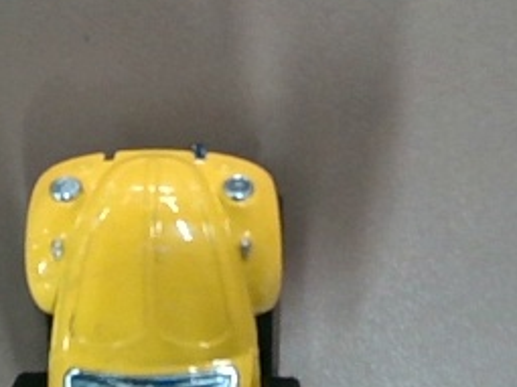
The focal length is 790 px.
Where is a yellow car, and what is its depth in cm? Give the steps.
Pixel: (153, 248)
Edges: (49, 383), (260, 383)
Apparent size = 260 - 49 = 211 px
True size ≈ 3.7 cm
Depth = focal length · true size / apparent size = 790 · 3.7 / 211 = 13.9 cm
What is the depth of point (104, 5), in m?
0.15
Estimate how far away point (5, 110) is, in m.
0.15
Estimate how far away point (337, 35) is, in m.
0.15
